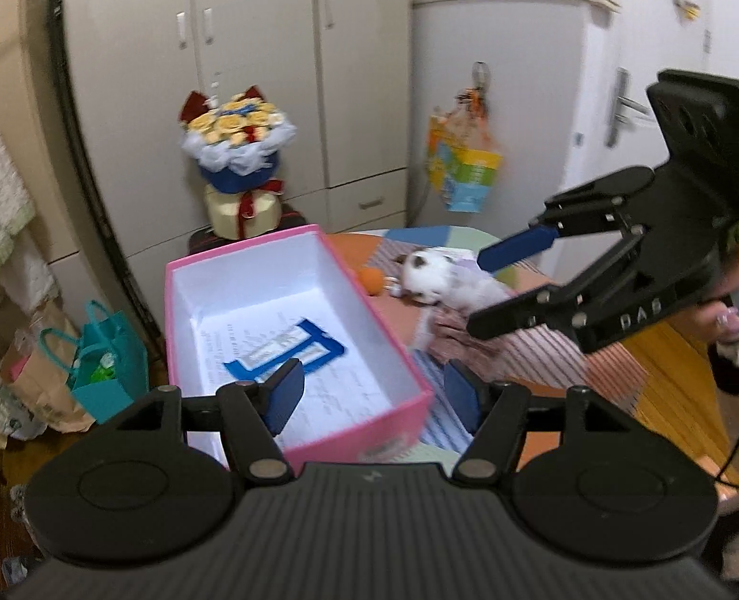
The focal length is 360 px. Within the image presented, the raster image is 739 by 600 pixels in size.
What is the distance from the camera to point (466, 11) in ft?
2.443

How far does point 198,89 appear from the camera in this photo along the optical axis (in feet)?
2.422

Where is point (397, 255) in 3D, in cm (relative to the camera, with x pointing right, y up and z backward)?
(4.8, 7.8, -61.1)

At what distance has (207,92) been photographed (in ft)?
2.489

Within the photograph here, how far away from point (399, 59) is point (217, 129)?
707 mm

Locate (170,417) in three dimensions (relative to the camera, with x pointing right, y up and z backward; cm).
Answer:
(-4.9, -3.0, -7.5)

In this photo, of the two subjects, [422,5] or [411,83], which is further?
[411,83]

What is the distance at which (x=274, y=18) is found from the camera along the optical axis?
28.23 inches

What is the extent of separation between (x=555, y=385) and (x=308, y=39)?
3.378ft

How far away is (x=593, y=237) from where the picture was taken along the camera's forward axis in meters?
0.932

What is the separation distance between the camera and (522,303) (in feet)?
0.523

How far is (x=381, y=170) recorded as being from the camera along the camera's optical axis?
4.056 feet

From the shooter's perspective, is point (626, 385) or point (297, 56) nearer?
point (626, 385)

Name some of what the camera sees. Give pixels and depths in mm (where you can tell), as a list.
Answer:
- small orange ball [370,279]
- teal bag [104,365]: 800 mm
- flower bouquet [238,161]: 668 mm
- blue soft packet [290,350]
- white plush toy [443,279]: 467 mm

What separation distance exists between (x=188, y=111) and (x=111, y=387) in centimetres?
71.0

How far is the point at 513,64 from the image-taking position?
0.707 meters

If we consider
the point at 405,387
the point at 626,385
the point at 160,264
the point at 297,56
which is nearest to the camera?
the point at 405,387

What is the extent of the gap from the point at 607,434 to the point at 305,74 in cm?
109.0
